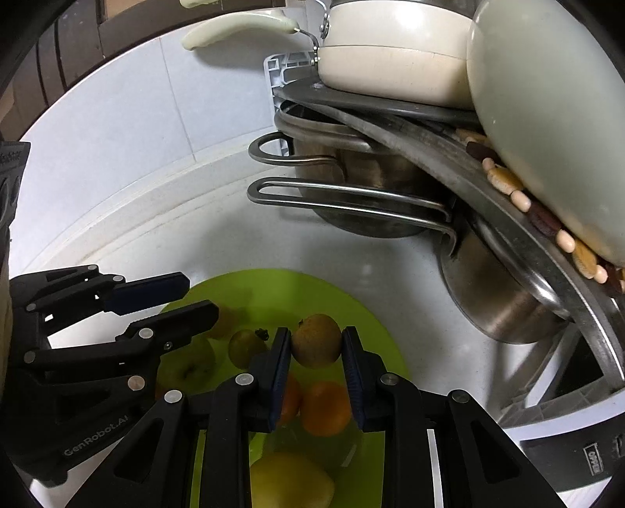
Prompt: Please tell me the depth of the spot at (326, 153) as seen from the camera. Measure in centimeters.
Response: Roughly 17.3 centimeters from the viewpoint.

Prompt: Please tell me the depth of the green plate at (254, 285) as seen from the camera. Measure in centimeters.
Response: Roughly 19.2 centimeters from the viewpoint.

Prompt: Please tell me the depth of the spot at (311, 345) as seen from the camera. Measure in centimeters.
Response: Roughly 10.8 centimeters from the viewpoint.

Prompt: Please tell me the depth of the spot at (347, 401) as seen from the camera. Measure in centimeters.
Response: Roughly 12.2 centimeters from the viewpoint.

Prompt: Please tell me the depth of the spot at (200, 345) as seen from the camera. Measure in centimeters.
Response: Roughly 14.0 centimeters from the viewpoint.

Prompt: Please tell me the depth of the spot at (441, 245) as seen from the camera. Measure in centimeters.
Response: Roughly 19.9 centimeters from the viewpoint.

